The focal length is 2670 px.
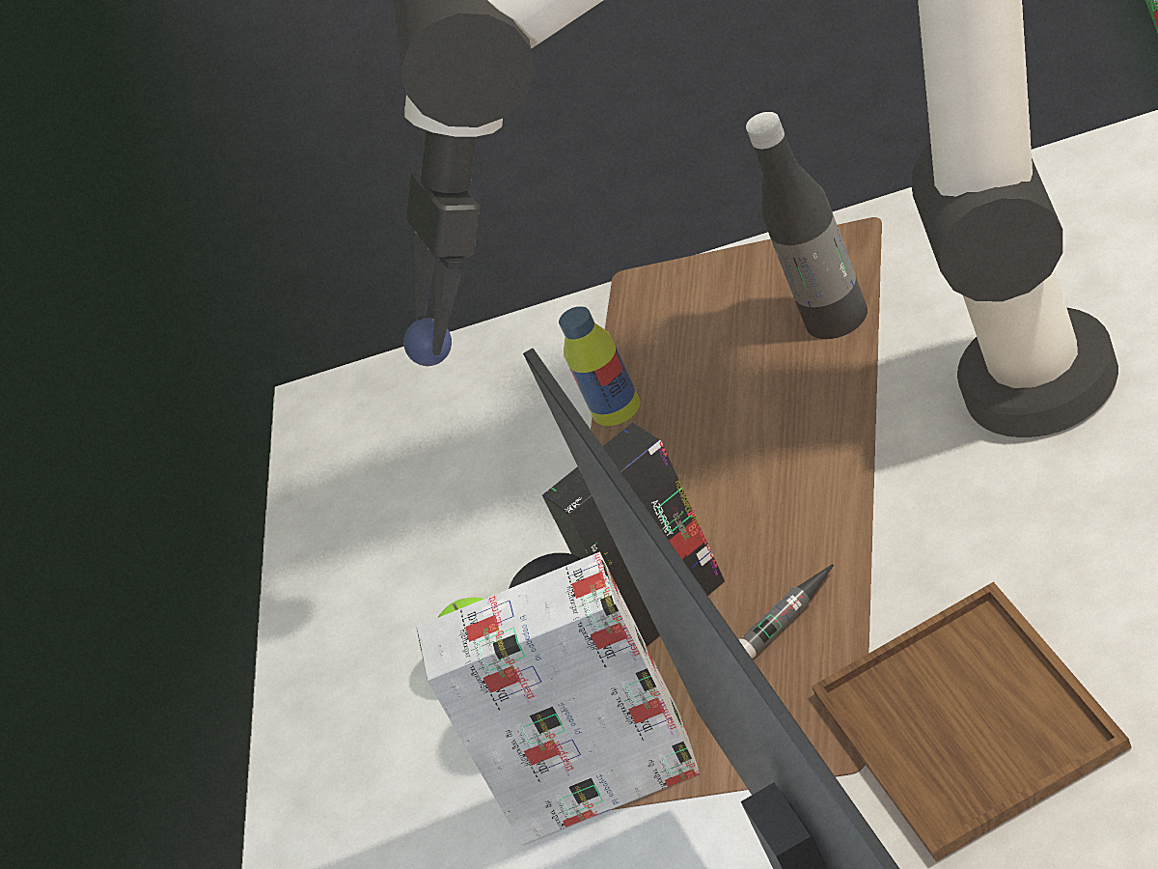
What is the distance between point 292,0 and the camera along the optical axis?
4861mm

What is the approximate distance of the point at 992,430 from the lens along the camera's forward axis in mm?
2282

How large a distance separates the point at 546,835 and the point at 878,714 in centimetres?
28.2

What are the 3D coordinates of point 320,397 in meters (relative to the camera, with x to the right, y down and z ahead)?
(-0.258, -0.037, 2.663)

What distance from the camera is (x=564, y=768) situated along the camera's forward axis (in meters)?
2.087

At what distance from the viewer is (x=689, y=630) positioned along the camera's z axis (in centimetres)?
173.0

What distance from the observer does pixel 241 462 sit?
12.810ft

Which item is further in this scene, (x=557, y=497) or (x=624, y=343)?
(x=624, y=343)

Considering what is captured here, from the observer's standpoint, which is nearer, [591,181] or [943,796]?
[943,796]

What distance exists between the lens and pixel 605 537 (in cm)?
216.8

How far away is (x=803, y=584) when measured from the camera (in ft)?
7.250

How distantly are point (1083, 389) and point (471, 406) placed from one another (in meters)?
0.620

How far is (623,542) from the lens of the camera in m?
1.852

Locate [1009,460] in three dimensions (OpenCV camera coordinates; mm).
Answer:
(364, 22, 2258)

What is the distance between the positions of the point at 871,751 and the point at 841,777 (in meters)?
0.031

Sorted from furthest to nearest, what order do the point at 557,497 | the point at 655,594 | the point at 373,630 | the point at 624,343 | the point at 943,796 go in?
the point at 624,343
the point at 373,630
the point at 557,497
the point at 943,796
the point at 655,594

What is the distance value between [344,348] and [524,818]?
1.982 m
